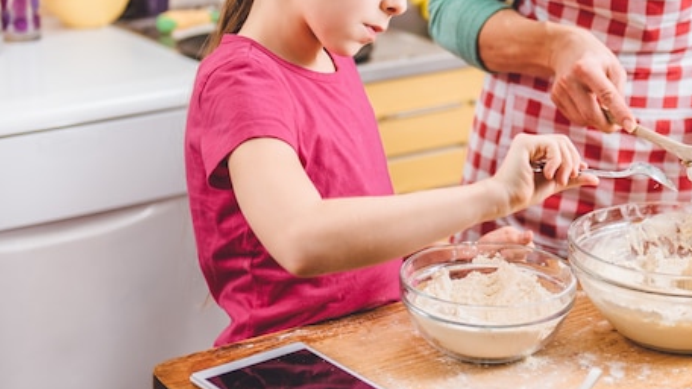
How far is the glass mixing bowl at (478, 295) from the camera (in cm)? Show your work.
Edges: (402, 299), (575, 299)
Real size: about 18.1 cm
Size in the image = 575 - 402 = 173 px
Focal length: about 1220 px
Distance = focal length * real size / size in the image = 1220 * 18.1 / 173 = 127.6 cm
